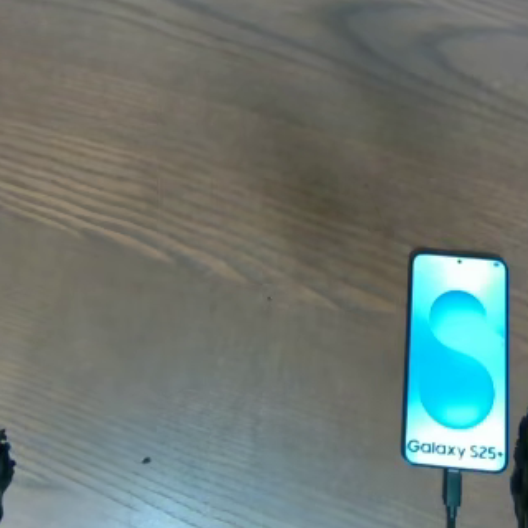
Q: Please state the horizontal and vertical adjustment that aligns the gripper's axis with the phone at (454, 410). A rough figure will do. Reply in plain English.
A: Go 137 millimetres to the right and 195 millimetres down.
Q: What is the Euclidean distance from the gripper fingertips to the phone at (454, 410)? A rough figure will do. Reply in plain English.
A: Estimated at 334 millimetres.
